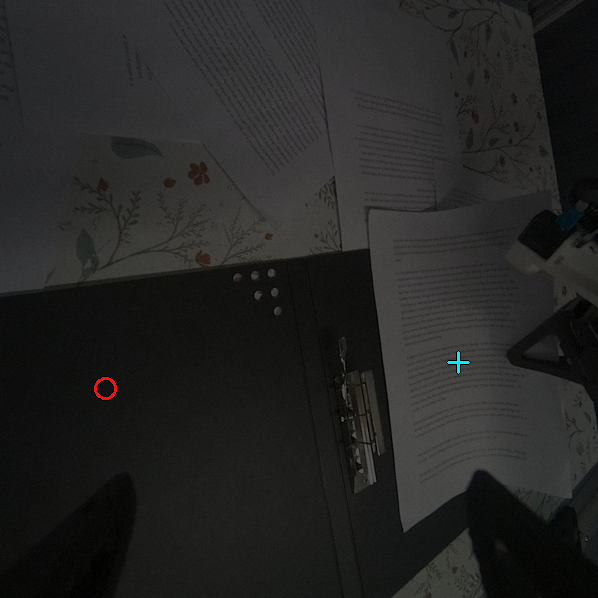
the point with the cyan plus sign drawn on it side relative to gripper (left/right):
Right
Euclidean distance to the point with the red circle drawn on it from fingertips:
16.9 centimeters
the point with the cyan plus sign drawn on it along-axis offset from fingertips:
25.7 centimeters
